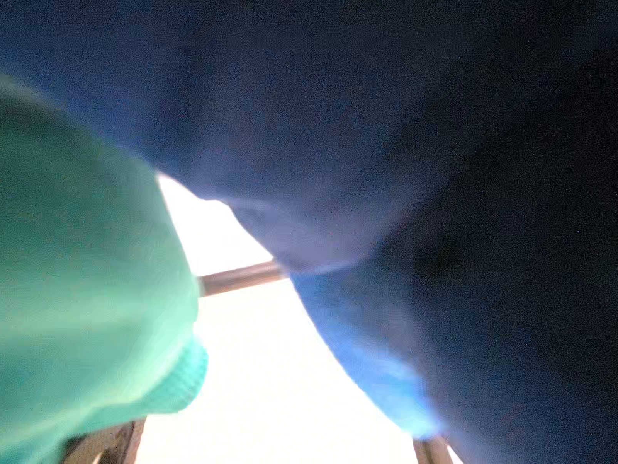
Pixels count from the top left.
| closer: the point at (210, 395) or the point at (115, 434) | point at (115, 434) |
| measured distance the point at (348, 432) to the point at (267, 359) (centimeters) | 8.0 |
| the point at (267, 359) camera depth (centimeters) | 22.2 |
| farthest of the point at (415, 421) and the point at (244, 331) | point at (244, 331) |
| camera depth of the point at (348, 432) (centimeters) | 20.6 |
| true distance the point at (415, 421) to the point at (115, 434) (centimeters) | 9.0 |
